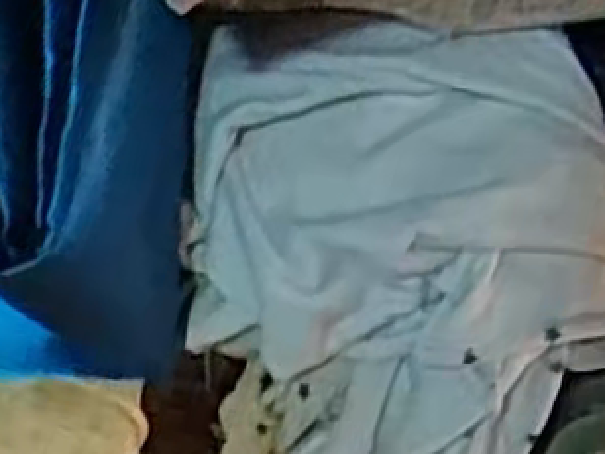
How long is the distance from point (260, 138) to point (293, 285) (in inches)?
2.37

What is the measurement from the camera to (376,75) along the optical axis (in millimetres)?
519

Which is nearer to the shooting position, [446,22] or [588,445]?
[446,22]

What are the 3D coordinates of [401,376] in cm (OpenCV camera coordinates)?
(4.0, 6.1, 53.0)

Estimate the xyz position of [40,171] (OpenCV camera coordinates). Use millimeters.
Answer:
(-89, -19, 454)

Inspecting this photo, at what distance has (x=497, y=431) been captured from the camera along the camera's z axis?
0.557m

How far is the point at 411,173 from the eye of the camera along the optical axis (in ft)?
1.654

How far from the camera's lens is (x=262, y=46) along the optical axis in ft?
1.767

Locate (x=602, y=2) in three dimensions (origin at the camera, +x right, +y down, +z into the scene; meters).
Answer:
(0.122, -0.091, 0.528)

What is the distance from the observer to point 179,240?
0.533 metres

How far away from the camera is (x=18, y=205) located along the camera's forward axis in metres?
0.444

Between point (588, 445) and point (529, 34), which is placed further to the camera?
point (588, 445)

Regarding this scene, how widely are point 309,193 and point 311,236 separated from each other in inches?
0.69

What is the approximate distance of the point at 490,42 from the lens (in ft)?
1.765

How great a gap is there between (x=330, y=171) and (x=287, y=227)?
0.027 meters

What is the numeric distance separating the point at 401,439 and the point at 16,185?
19.7cm

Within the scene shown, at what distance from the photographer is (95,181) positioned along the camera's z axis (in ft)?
1.434

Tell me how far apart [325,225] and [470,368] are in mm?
79

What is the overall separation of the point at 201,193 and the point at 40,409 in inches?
4.22

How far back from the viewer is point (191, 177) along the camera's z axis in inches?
21.38

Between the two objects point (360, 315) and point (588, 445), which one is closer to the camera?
point (360, 315)
